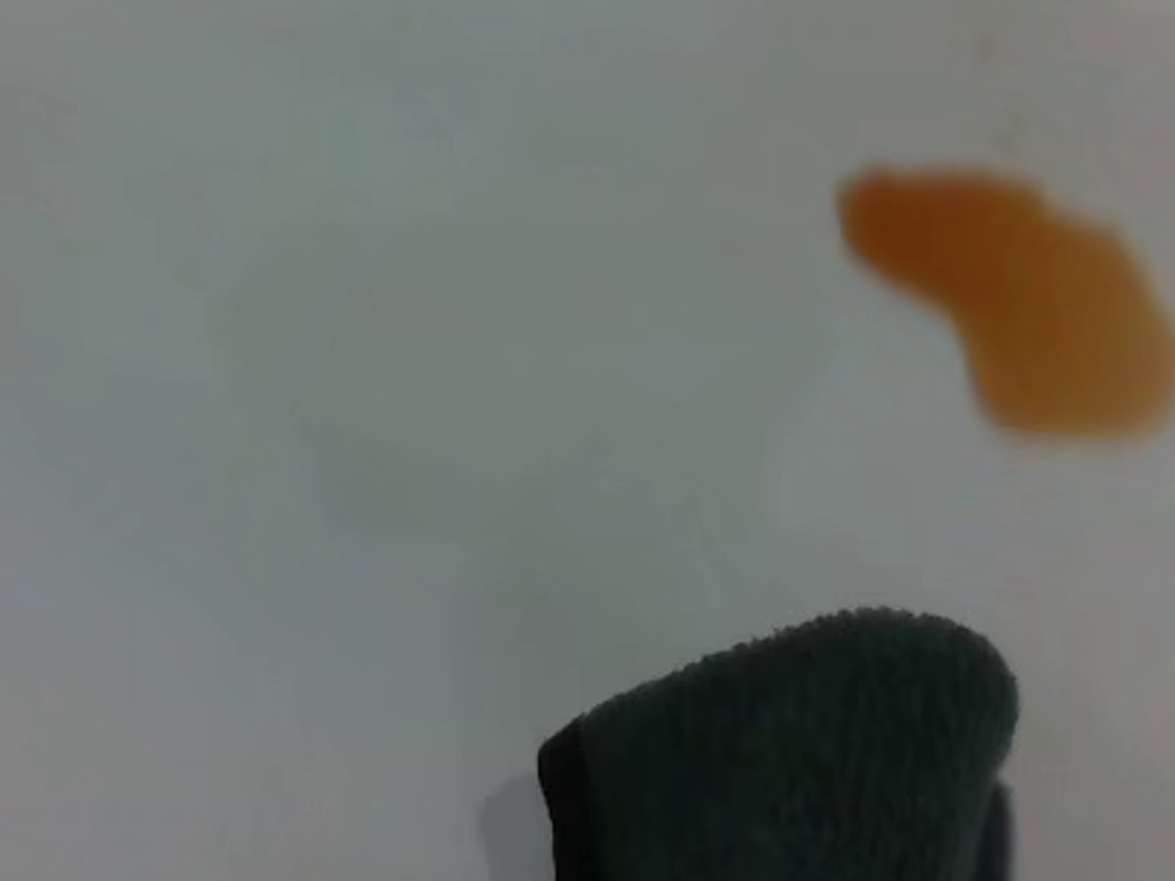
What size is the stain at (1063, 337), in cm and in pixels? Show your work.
Physical span ≈ 6.3 cm
Opposite edges: (925, 172), (1144, 433)
Span in the image = sqrt((1144 - 925)^2 + (433 - 172)^2) = 341 px
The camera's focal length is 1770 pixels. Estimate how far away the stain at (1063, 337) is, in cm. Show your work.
Depth = focal length * physical span / span in the image = 1770 * 6.3 / 341 = 32.7 cm
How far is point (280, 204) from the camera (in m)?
0.33
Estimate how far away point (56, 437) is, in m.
0.30
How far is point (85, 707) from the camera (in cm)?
27.0
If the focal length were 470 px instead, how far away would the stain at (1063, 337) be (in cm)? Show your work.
Depth = focal length * physical span / span in the image = 470 * 6.3 / 341 = 8.7 cm
